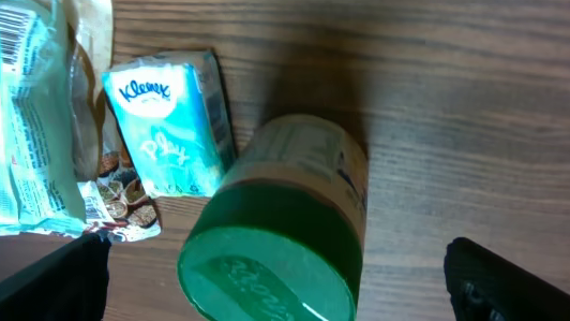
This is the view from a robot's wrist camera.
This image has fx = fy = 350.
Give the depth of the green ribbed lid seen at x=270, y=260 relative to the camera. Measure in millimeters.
111
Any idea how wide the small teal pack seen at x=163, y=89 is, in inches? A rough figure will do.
2
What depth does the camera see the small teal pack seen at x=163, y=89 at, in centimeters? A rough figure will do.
16
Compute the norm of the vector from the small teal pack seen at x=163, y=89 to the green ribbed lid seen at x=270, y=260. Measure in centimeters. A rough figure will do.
9
